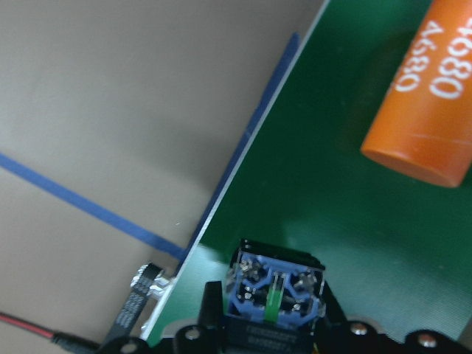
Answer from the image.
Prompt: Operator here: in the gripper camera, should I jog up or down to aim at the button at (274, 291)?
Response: Up

